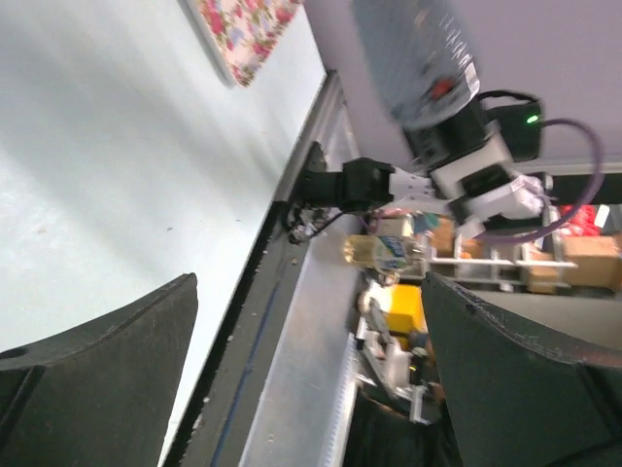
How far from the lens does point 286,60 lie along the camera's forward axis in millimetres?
614

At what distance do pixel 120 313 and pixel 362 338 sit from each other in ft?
2.981

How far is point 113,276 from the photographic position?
32.9 cm

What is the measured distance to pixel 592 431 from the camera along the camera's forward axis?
0.061m

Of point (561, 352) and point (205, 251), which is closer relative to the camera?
point (561, 352)

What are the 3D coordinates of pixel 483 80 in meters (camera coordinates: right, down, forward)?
(0.320, -0.294, 0.712)

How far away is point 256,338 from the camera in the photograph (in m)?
0.535

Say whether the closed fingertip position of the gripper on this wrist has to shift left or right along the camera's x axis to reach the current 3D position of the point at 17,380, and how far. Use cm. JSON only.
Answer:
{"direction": "left", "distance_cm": 4.5}

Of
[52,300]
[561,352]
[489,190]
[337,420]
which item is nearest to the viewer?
[561,352]

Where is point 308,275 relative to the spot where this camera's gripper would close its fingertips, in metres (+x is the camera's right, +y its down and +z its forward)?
(-0.009, 0.054, 0.542)

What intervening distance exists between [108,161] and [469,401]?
1.079ft

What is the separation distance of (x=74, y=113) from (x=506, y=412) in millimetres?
341

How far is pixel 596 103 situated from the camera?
70.0 centimetres

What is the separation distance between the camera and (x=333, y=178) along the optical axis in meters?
0.637

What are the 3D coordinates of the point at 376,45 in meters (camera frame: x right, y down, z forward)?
(0.047, -0.144, 0.284)

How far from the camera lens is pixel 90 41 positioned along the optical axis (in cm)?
30.7

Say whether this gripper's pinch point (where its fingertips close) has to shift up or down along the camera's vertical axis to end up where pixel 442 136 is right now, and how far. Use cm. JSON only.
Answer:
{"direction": "up", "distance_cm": 10.1}

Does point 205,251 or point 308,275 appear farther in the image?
point 308,275

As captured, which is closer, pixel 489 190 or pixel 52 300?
pixel 52 300

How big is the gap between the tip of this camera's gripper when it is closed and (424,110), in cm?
21.0

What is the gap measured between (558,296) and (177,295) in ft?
14.201

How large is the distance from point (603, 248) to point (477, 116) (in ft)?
13.031

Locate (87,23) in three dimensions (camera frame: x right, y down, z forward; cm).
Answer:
(-18.4, -17.2, 30.5)

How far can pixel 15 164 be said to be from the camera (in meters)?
0.259

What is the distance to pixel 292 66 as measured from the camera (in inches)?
24.87

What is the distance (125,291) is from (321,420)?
0.558 metres

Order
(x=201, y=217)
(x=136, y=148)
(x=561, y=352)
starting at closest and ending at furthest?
1. (x=561, y=352)
2. (x=136, y=148)
3. (x=201, y=217)
